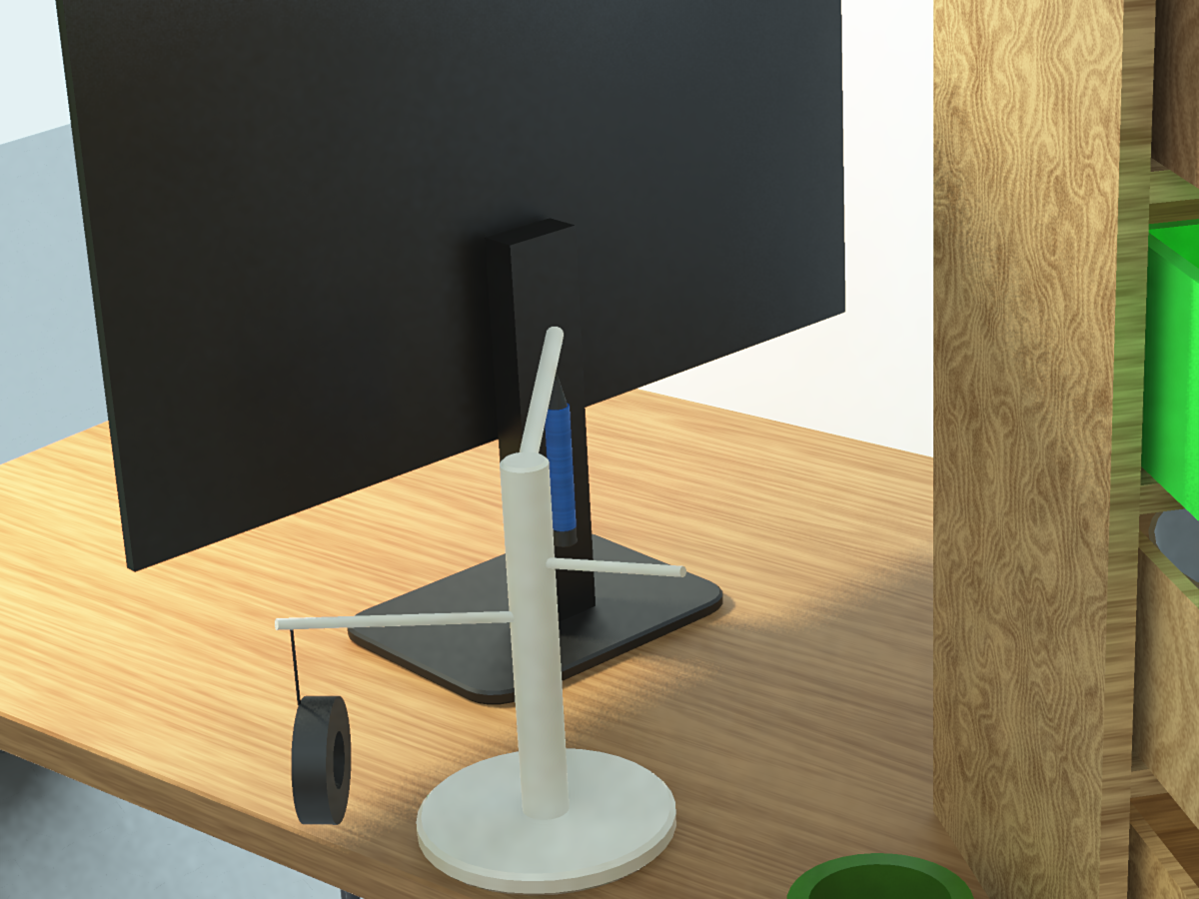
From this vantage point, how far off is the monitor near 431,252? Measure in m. Approximately 1.63m.
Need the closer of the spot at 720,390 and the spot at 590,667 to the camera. The spot at 590,667.
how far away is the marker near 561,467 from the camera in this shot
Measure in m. Approximately 1.58m.
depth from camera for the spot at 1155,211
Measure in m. Approximately 1.41m.
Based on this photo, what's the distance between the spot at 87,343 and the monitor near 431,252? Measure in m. Approximately 3.32m.
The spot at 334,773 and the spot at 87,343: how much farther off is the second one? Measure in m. Approximately 3.39m.
